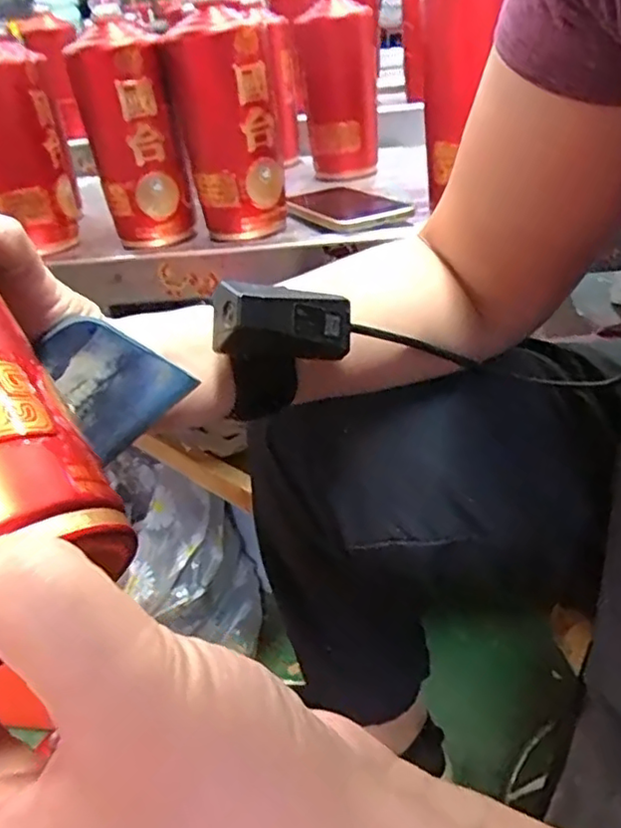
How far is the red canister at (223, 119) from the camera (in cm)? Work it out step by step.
Edges: (207, 0), (248, 241)
Real span ≈ 21.9 cm
Span in pixels = √((248 - 207)² + (241 - 0)²) = 244 px
Focal length ≈ 630 px
Depth = focal length × real span / span in pixels = 630 × 21.9 / 244 = 56.5 cm
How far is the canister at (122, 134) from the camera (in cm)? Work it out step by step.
Edges: (101, 19), (157, 248)
Real span ≈ 21.2 cm
Span in pixels = √((157 - 101)² + (248 - 19)²) = 236 px
Depth = focal length × real span / span in pixels = 630 × 21.2 / 236 = 56.6 cm
